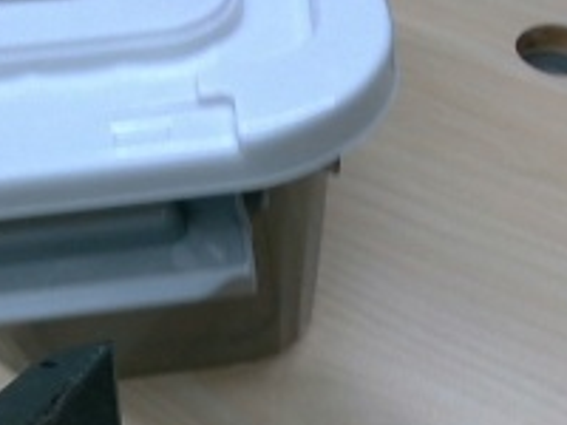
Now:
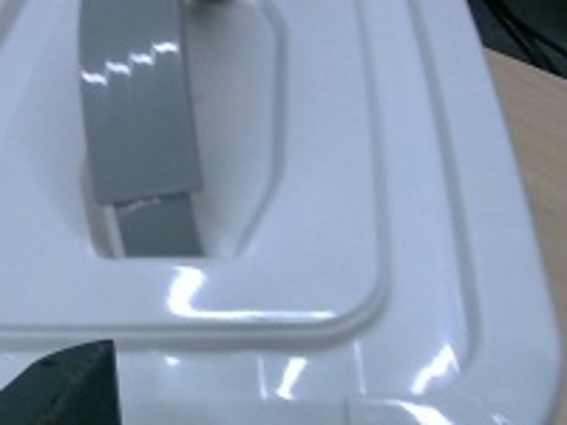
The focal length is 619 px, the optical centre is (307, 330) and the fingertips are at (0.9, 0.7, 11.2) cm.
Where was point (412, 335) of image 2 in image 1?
[265, 38]
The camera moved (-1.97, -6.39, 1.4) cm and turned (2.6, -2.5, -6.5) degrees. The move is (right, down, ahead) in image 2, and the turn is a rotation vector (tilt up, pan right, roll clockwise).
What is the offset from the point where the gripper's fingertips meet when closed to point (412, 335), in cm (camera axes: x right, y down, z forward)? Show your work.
Same point in image 1: (265, 38)
Lens distortion: small
Corrected for the turn = (265, 38) rotated by (-2.6, 2.5, 6.5) degrees = (324, 71)
Shift in y = 71 - 335 = -264 px
Pixels from centre = 71 - 330 = -259 px
Depth = (focal length * move down - pixels from centre * move ahead) / shift = (619 * (-6.39) - (-259) * 1.4) / (-264) = (-3955.41 - (-362.6)) / (-264) = -3592.81 / (-264) = 13.6 cm
Right of the camera = (x - centre x) * depth / focal length = (412 - 307) * 13.6 / 619 = 2.3 cm
Down from the camera = (y - centre y) * depth / focal length = (335 - 330) * 13.6 / 619 = 0.1 cm
From the fingertips = (right, down, depth) - fingertips = (2.3, 0.1, 13.6) - (0.9, 0.7, 11.2) = (1.4, -0.6, 2.4) cm
Would the fingertips close on that exact spot? no
